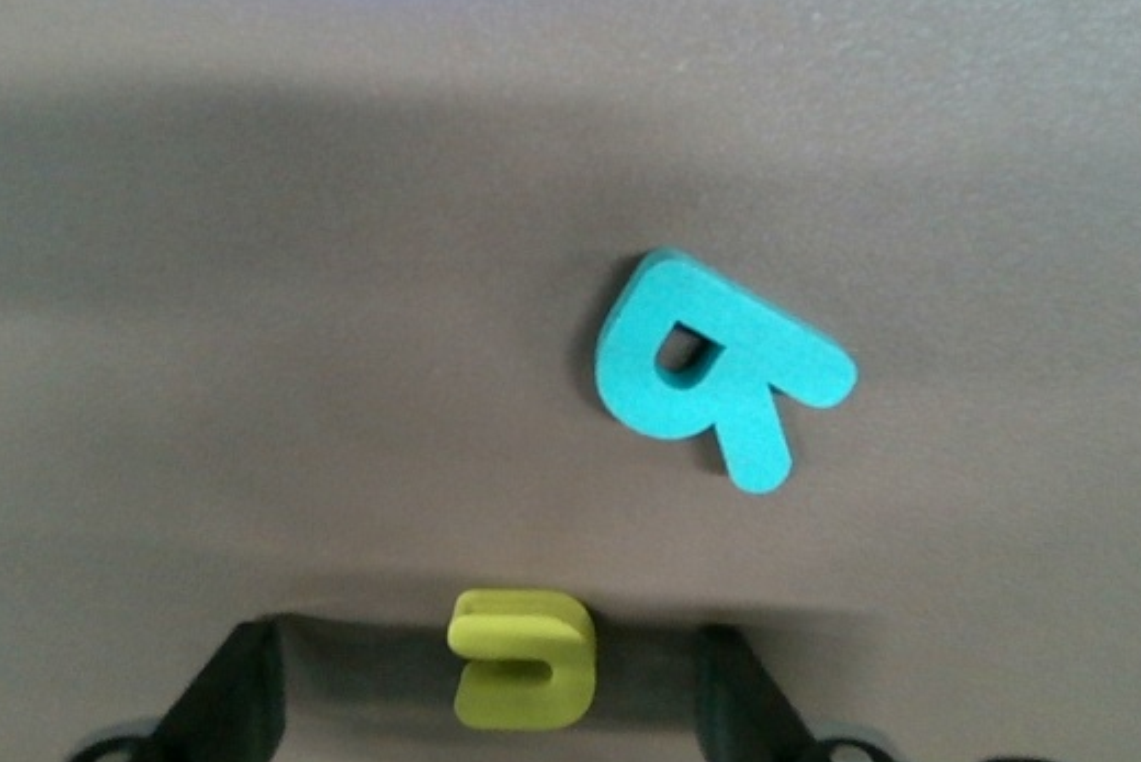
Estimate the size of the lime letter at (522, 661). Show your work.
Actual size ≈ 2.4 cm
Endpoints: (522, 589), (522, 730)
Size in the image = 730 - 589 = 141 px
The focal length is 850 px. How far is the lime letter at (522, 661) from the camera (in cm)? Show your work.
Distance from the camera = focal length × actual size / size in the image = 850 × 2.4 / 141 = 14.5 cm
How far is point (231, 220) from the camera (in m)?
0.13
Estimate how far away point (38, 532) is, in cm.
14.6
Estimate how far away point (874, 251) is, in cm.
12.1
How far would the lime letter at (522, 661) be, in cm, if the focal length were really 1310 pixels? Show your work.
Distance from the camera = focal length × actual size / size in the image = 1310 × 2.4 / 141 = 22.3 cm
